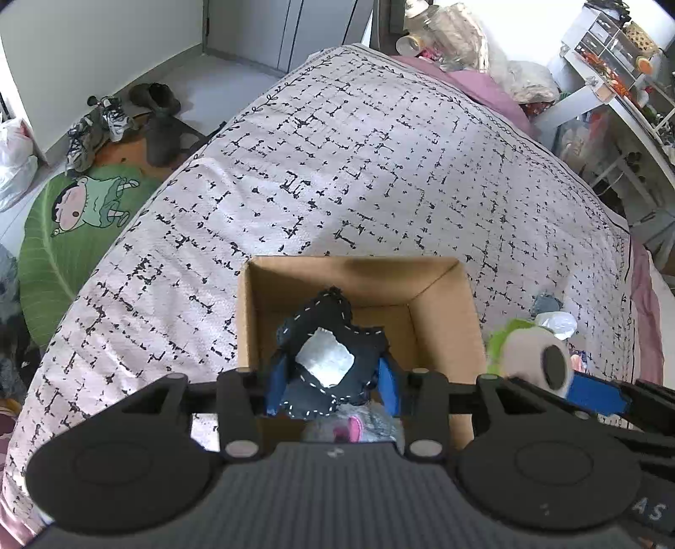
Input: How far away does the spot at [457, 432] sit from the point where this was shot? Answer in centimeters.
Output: 21.0 cm
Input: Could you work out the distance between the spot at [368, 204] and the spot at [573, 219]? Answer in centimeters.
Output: 41.2 cm
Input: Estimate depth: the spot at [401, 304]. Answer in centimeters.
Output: 29.1 cm
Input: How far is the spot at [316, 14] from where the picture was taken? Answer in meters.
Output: 0.889 m
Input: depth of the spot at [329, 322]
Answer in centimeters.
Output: 14.8 cm
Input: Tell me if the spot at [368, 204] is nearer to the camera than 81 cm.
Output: yes
